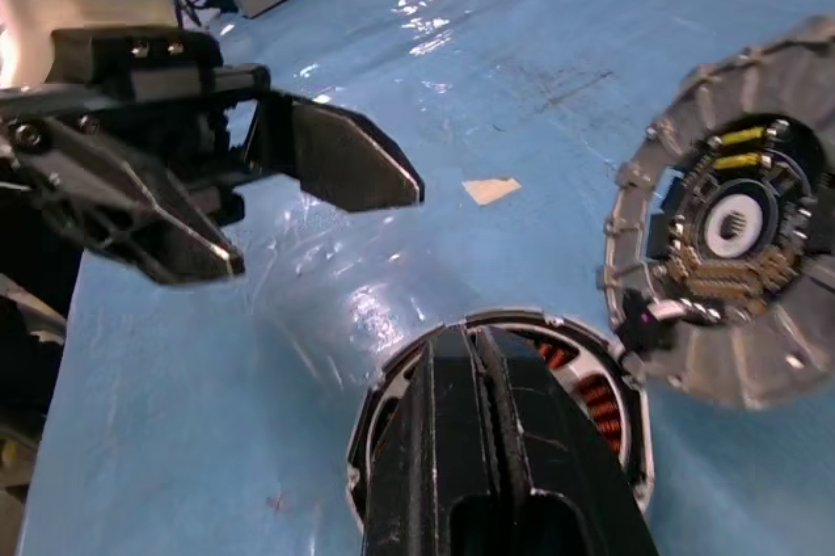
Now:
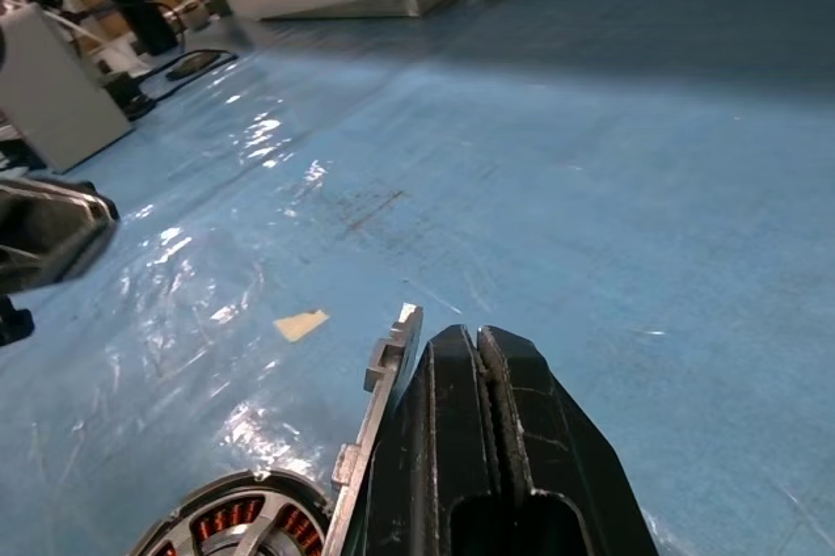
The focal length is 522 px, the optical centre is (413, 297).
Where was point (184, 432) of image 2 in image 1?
[370, 266]
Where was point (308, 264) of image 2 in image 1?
[501, 132]
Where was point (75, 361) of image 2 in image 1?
[268, 189]
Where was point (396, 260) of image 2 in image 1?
[599, 141]
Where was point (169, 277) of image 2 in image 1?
hidden
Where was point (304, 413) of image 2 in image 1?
[491, 272]
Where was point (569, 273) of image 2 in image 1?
hidden
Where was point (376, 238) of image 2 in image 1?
[578, 116]
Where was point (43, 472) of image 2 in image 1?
[244, 277]
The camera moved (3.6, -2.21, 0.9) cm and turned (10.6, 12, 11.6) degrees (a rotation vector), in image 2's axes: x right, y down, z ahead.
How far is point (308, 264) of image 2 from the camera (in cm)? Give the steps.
Match in image 1: (501, 132)
Lens distortion: small
Without the rotation = (501, 132) rotated by (-10.6, -12, -11.6) degrees = (366, 231)
Disparity in x = 366 - 308 = 58 px
Pixels from centre = 366 - 413 = -47 px
Depth = (focal length · move right - pixels from centre · move ahead) / disparity = (522 · 3.6 - (-47) · 0.9) / 58 = (1879.2 - (-42.3)) / 58 = 1921.5 / 58 = 33.1 cm
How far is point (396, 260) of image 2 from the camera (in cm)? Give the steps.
Match in image 1: (599, 141)
Lens distortion: small
Without the rotation = (599, 141) rotated by (-10.6, -12, -11.6) degrees = (456, 225)
Disparity in x = 456 - 396 = 60 px
Pixels from centre = 456 - 413 = 43 px
Depth = (focal length · move right - pixels from centre · move ahead) / disparity = (522 · 3.6 - 43 · 0.9) / 60 = (1879.2 - 38.7) / 60 = 1840.5 / 60 = 30.7 cm
